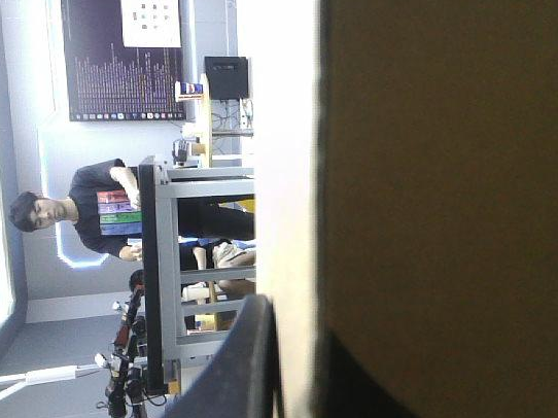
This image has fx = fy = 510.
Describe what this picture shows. A sideways view of a room with a large brown surface filling the right side, and a person in a dark T-shirt near grey metal framing on the left.
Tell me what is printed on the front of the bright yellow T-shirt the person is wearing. The T-shirt is black, not yellow, and has coloured panels printed on it.
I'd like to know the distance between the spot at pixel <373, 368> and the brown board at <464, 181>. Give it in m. About 0.03m
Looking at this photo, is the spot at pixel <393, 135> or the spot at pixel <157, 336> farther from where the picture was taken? The spot at pixel <157, 336>
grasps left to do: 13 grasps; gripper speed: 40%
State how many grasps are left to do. 13 grasps
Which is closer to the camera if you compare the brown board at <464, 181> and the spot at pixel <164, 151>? The brown board at <464, 181>
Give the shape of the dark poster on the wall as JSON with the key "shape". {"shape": "rectangle"}
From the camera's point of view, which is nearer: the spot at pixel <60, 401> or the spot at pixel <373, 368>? The spot at pixel <373, 368>
